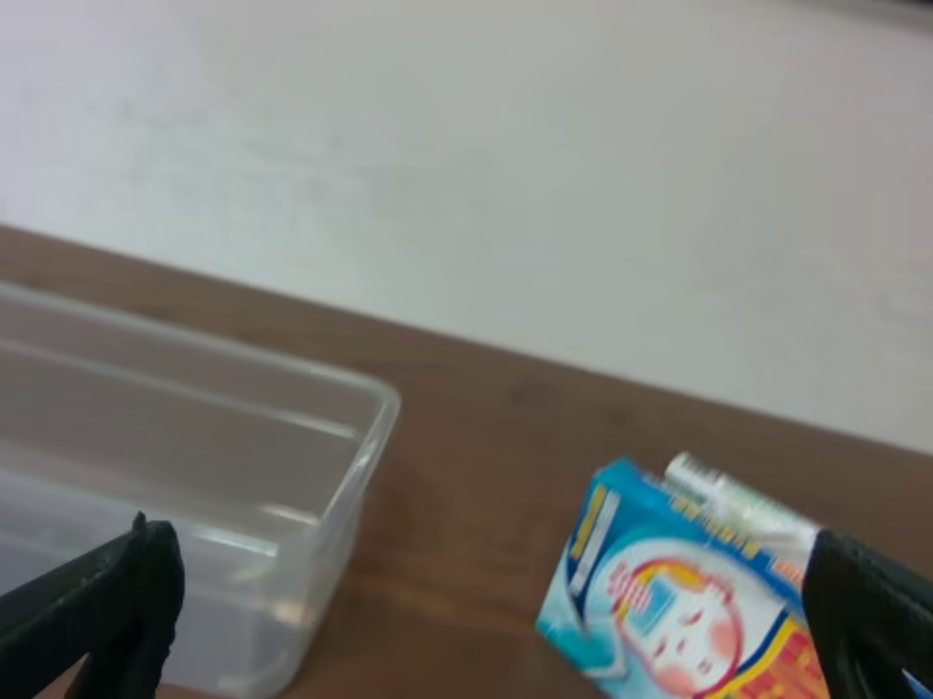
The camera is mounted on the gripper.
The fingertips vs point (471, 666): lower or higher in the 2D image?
In the 2D image, the fingertips appear higher than point (471, 666).
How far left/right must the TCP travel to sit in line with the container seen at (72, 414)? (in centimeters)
To be in line with the container seen at (72, 414), the fingertips should slide 23.8cm left.
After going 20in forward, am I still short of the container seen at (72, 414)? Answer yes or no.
No
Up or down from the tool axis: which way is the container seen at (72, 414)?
For pointing at the container seen at (72, 414), the required vertical shift in the gripper's own frame is down.
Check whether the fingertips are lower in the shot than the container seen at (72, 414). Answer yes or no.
Yes.
